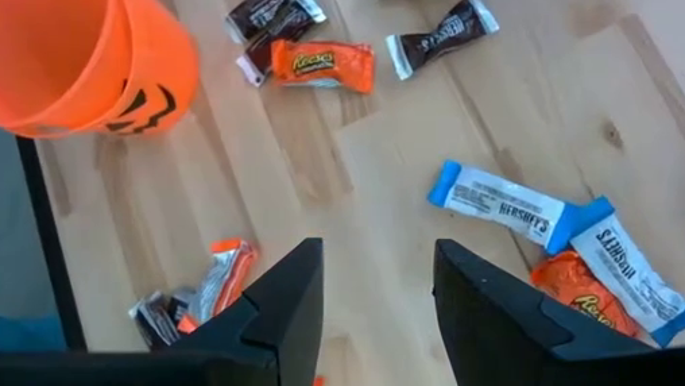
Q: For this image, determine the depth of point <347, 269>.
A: Point <347, 269> sits about 12.7 inches away.
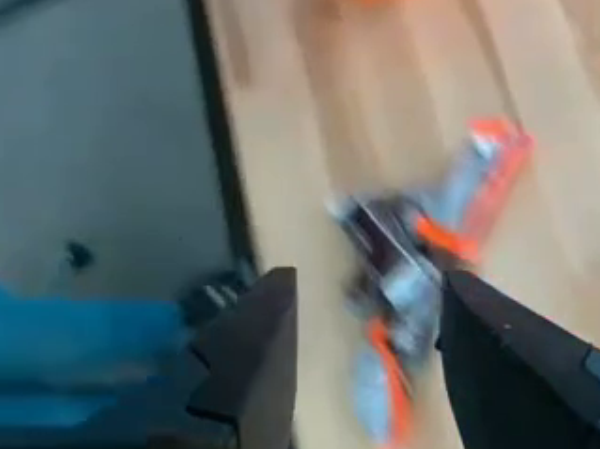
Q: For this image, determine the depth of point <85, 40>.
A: Point <85, 40> sits about 65.0 inches away.
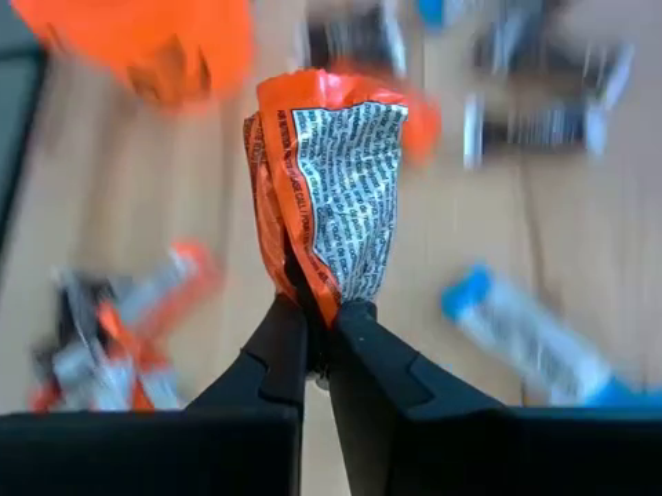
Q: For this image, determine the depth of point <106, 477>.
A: Point <106, 477> sits about 1.4 inches away.
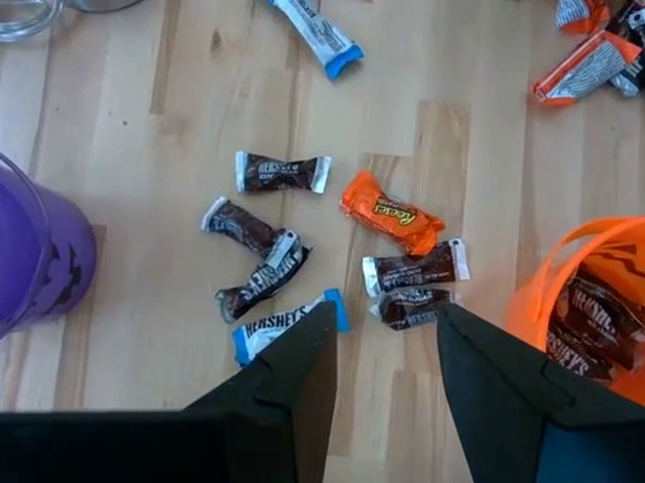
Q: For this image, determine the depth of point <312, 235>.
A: Point <312, 235> sits about 13.6 inches away.
